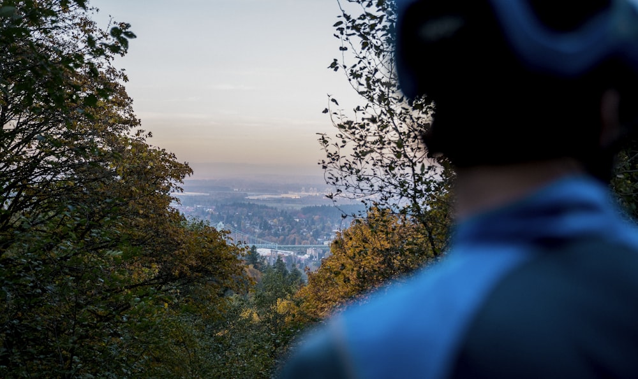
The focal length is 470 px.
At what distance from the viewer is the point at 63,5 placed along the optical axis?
4352 mm

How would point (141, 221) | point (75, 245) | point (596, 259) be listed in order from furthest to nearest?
1. point (141, 221)
2. point (75, 245)
3. point (596, 259)

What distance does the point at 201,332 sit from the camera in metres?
19.0

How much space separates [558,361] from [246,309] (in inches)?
1964

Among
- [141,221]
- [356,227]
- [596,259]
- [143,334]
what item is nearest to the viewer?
[596,259]

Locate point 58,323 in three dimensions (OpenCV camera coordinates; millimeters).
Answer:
(-3626, 1864, 6512)

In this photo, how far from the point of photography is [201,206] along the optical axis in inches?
2785

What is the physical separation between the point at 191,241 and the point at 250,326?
21.5m

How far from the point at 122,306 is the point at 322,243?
60789 millimetres

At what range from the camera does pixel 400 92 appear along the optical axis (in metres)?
0.91

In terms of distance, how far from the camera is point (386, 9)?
5.57 m

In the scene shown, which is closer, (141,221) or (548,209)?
(548,209)

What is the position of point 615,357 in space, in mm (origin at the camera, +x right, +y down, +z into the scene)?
(336, 191, 530)

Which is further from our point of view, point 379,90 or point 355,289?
point 355,289

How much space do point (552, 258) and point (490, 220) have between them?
84 mm

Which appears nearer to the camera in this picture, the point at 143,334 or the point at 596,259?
the point at 596,259

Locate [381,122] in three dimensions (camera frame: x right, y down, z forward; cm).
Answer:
(86, -92, 639)

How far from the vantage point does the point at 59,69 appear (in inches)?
165

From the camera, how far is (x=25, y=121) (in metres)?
8.36

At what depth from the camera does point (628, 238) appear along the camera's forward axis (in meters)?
0.59

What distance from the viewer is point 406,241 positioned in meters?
7.17

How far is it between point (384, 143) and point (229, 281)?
11.5m

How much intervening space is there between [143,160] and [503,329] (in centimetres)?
1403
